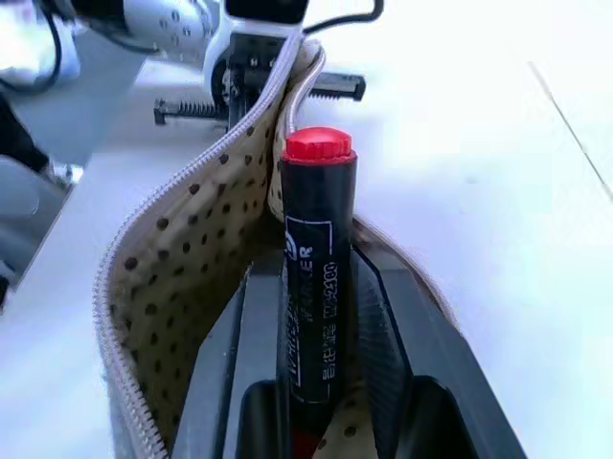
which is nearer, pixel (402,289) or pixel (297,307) pixel (402,289)
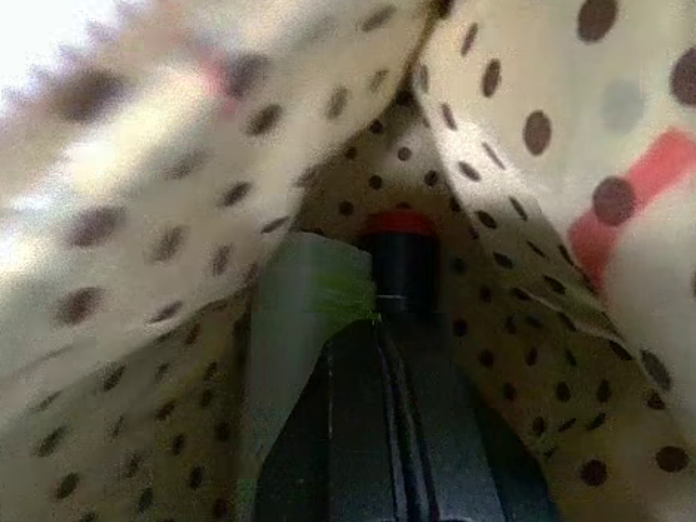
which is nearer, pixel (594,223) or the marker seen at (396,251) pixel (594,223)
